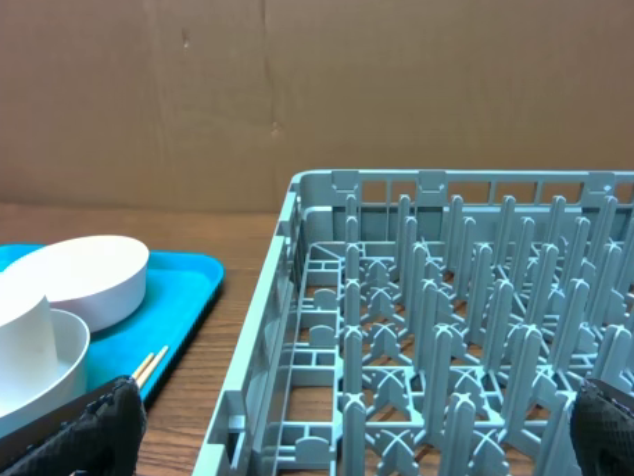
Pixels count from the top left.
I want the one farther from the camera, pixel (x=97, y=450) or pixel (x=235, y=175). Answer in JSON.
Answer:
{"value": "pixel (x=235, y=175)"}
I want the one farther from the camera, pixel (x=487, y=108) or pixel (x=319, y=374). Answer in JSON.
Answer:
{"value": "pixel (x=487, y=108)"}
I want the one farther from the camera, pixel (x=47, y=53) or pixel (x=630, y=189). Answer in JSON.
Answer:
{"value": "pixel (x=47, y=53)"}
